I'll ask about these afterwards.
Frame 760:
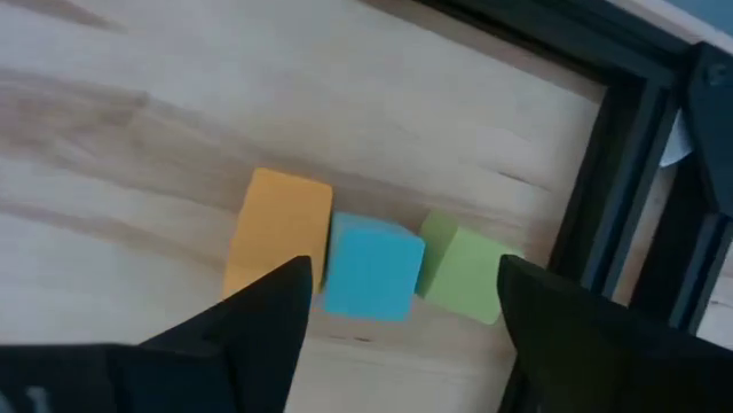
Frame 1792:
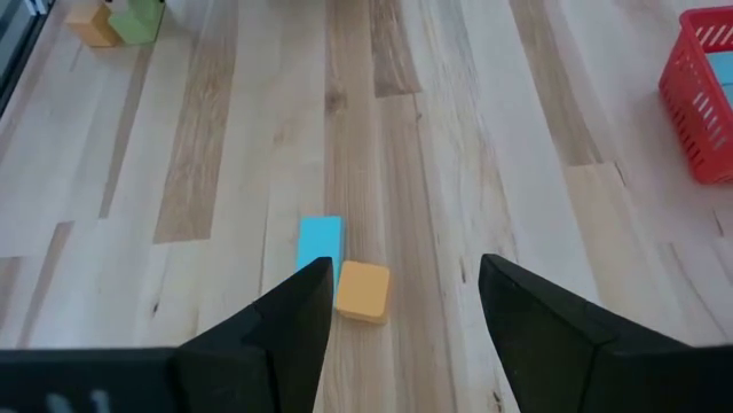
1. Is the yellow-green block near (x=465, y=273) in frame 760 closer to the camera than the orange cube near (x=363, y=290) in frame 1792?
yes
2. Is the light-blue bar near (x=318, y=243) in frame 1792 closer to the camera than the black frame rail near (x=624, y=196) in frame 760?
no
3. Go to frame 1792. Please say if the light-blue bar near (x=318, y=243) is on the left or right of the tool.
left
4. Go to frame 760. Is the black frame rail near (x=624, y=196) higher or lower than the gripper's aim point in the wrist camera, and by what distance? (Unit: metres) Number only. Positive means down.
-0.008
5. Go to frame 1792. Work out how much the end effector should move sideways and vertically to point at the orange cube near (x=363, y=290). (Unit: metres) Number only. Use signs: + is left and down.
(0.016, 0.064)
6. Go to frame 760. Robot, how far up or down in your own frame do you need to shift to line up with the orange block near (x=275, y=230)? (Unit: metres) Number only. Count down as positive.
-0.007
